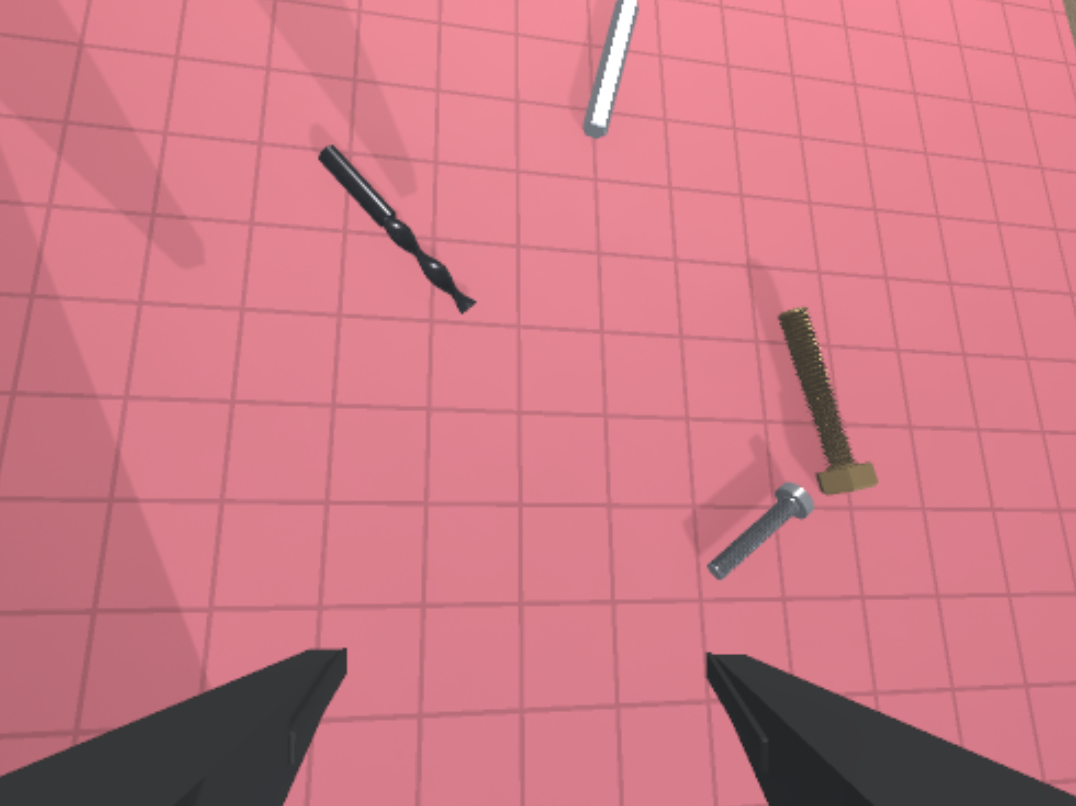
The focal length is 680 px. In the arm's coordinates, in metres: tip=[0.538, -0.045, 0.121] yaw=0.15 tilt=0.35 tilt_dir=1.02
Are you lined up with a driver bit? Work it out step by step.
Driver bit: at (611, 66)
Where the gripper would land: (470, 624)
Offset right in the image ≈ 0.045 m
Offset up in the image ≈ 0.182 m
Image right, in the arm's axes = (cos(yaw), sin(yaw)) = (cos(0.15), sin(0.15)) = (0.989, 0.149)
Image up, in the arm's axes = (-sin(yaw), cos(yaw)) = (-0.149, 0.989)
Move = offset right · image right + offset up · image up = 0.045 · (0.989, 0.149) + 0.182 · (-0.149, 0.989) = (0.017, 0.187) m
Target = tip + move = (0.538, -0.045) + (0.017, 0.187) = (0.555, 0.142) m
Distance to move = √(0.017² + 0.187²) = 0.188 m
Lined up (within 0.02 m)? 0.188 ≥ 0.02, so no
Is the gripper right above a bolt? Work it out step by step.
Bolt: at (763, 528)
Where the gripper would land: (470, 624)
Offset right in the image ≈ 0.087 m
Offset up in the image ≈ 0.026 m
Image right, in the arm's axes = (cos(yaw), sin(yaw)) = (cos(0.15), sin(0.15)) = (0.989, 0.149)
Image up, in the arm's axes = (-sin(yaw), cos(yaw)) = (-0.149, 0.989)
Move = offset right · image right + offset up · image up = 0.087 · (0.989, 0.149) + 0.026 · (-0.149, 0.989) = (0.082, 0.039) m
Target = tip + move = (0.538, -0.045) + (0.082, 0.039) = (0.620, -0.006) m
Distance to move = √(0.082² + 0.039²) = 0.091 m
Lined up (within 0.02 m)? 0.091 ≥ 0.02, so no
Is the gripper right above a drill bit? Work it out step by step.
Drill bit: at (391, 222)
Where the gripper would land: (470, 624)
Offset right in the image ≈ -0.028 m
Offset up in the image ≈ 0.116 m
Image right, in the arm's axes = (cos(yaw), sin(yaw)) = (cos(0.15), sin(0.15)) = (0.989, 0.149)
Image up, in the arm's axes = (-sin(yaw), cos(yaw)) = (-0.149, 0.989)
Move = offset right · image right + offset up · image up = -0.028 · (0.989, 0.149) + 0.116 · (-0.149, 0.989) = (-0.045, 0.111) m
Target = tip + move = (0.538, -0.045) + (-0.045, 0.111) = (0.493, 0.066) m
Distance to move = √((-0.045)² + 0.111²) = 0.120 m
Lined up (within 0.02 m)? 0.120 ≥ 0.02, so no
